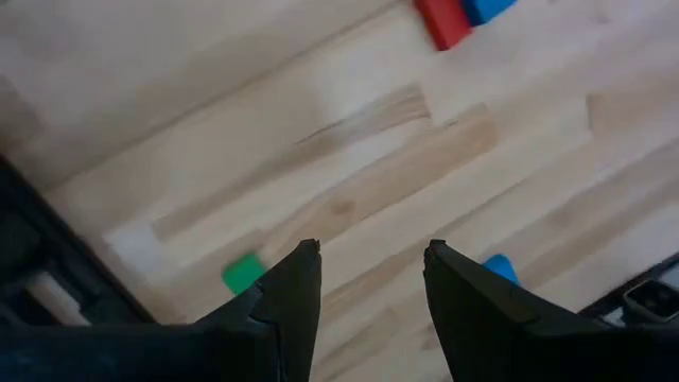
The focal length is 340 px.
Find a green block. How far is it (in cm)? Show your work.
Location: (244, 271)
Edge pixels: (226, 284), (260, 261)
Size in pixels = √((260 - 226)² + (284 - 261)²) = 41 px
True size ≈ 3.3 cm
Depth = focal length · true size / size in pixels = 340 · 3.3 / 41 = 27.4 cm
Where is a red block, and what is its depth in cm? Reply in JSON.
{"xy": [449, 17], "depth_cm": 24.7}
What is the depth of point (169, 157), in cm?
24.9
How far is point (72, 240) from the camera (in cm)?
24.2
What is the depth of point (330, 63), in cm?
25.4
